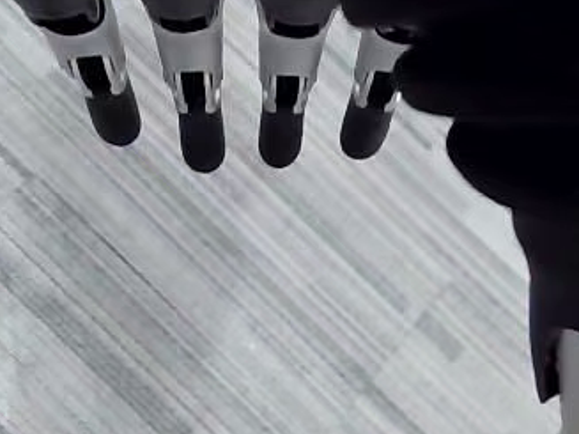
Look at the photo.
Operator: Measured from the camera, is point 556,264 farther than point 15,181?
Robot: Nope
Operator: Which lies at a shorter distance from the camera: point 537,296 or point 293,232?
Robot: Point 537,296, by the look of it.
Operator: Please identify which of point 231,364 and point 87,54 is nearest the camera.
Robot: Point 87,54 sits closer.
Operator: What's the camera depth reading for point 576,218 (cm)?
Robot: It's 6.1cm away.
